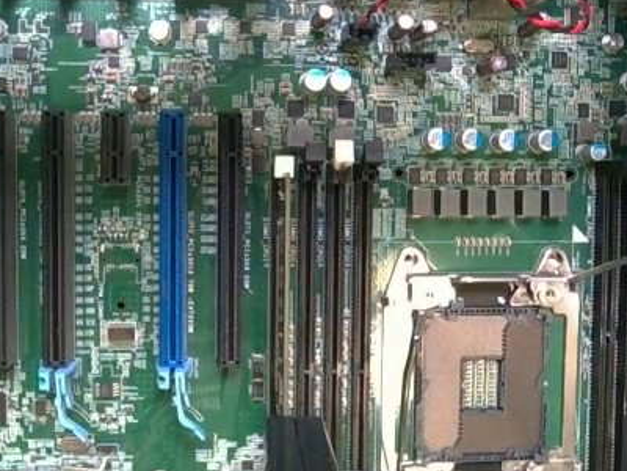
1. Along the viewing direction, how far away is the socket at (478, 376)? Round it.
25 cm
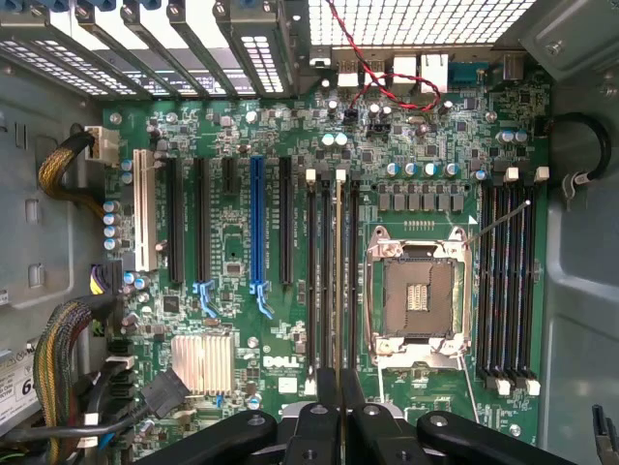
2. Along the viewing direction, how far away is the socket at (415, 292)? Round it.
28 cm
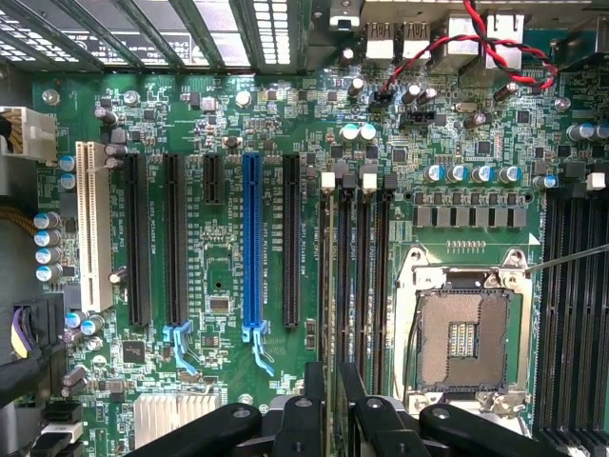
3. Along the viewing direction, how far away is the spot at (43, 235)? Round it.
19 cm
